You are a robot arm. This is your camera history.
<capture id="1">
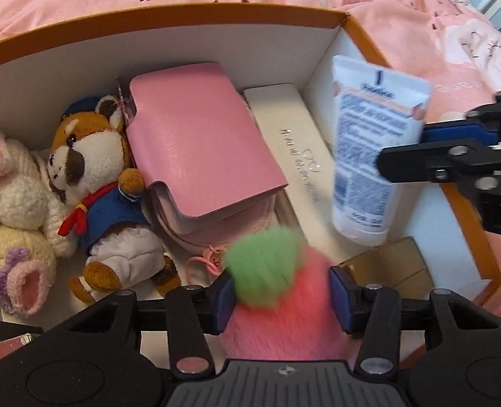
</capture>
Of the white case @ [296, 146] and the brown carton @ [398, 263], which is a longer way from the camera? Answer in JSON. {"answer": "white case"}
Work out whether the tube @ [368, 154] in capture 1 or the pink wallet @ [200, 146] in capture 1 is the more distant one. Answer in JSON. {"answer": "pink wallet"}
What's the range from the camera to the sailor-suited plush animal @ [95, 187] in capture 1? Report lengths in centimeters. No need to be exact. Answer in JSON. {"answer_cm": 17}
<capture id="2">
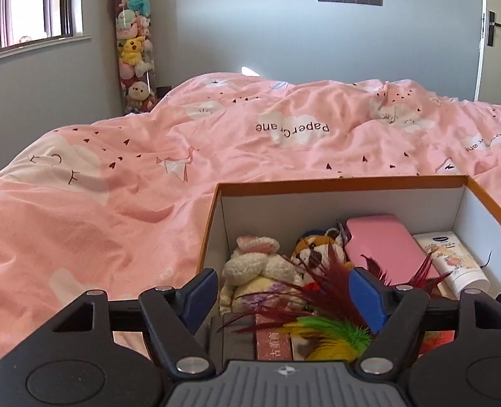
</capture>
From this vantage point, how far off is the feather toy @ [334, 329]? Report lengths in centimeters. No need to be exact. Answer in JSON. {"answer_cm": 20}
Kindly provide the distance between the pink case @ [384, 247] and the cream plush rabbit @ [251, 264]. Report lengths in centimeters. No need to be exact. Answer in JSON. {"answer_cm": 14}
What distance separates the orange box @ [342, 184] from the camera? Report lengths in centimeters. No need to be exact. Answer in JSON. {"answer_cm": 33}
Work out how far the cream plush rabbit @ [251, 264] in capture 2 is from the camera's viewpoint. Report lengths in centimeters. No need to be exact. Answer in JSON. {"answer_cm": 28}
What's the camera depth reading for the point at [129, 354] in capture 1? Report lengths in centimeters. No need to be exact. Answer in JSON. {"answer_cm": 6}
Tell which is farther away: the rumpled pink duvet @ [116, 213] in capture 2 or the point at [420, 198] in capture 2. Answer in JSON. {"answer": "rumpled pink duvet @ [116, 213] in capture 2"}
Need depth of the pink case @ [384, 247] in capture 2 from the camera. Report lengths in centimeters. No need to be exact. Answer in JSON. {"answer_cm": 30}
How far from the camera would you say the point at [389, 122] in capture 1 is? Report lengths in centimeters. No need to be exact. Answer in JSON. {"answer_cm": 14}
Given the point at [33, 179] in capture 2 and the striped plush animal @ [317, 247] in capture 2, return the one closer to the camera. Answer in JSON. {"answer": "striped plush animal @ [317, 247] in capture 2"}
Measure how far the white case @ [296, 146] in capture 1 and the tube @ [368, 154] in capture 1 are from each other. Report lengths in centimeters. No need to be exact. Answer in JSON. {"answer_cm": 9}
